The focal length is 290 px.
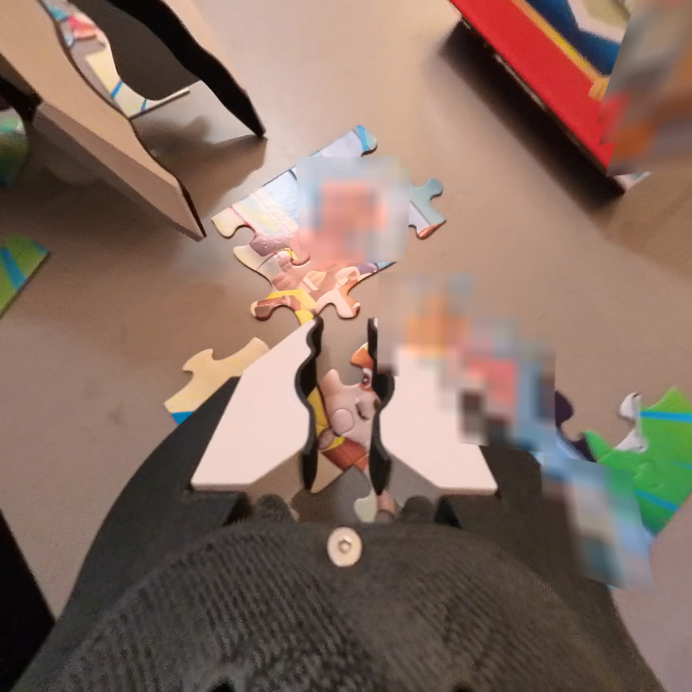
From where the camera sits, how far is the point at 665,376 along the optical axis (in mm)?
175

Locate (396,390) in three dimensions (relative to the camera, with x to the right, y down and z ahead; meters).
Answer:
(0.015, 0.014, 0.089)

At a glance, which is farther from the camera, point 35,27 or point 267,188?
point 267,188

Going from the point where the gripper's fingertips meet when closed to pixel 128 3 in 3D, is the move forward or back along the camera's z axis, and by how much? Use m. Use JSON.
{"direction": "back", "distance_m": 0.024}

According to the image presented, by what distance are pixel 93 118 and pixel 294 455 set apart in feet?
0.47

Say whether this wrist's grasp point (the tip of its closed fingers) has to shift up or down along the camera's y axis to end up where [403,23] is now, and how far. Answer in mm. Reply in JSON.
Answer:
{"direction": "up", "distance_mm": 227}

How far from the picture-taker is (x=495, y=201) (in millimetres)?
192

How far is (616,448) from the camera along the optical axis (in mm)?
165

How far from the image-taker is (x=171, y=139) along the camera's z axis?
0.608 ft

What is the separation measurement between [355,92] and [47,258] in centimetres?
22.1

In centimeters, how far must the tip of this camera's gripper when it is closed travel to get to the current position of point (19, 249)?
19.0

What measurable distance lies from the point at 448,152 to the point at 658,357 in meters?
0.18

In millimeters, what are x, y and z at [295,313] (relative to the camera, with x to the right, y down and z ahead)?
(-29, -19, 168)

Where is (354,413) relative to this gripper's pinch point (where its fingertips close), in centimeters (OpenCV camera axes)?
(0.5, 5.1, 0.7)

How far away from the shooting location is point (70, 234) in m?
0.17

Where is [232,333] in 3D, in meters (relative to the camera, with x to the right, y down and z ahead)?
(-0.064, -0.007, 0.163)

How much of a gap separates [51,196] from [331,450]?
0.22 meters

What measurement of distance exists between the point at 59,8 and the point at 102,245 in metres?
0.18

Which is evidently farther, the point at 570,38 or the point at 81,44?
the point at 81,44

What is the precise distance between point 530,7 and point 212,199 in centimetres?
22.0

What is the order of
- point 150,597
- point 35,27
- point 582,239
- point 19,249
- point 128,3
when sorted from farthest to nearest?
1. point 582,239
2. point 19,249
3. point 128,3
4. point 35,27
5. point 150,597

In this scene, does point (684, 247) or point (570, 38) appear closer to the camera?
point (570, 38)

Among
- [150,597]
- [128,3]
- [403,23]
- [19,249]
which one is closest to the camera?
[150,597]

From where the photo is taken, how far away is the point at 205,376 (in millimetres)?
158

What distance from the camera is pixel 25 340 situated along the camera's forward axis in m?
0.15

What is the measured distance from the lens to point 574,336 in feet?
0.58

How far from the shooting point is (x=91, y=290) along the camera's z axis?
16.3 centimetres
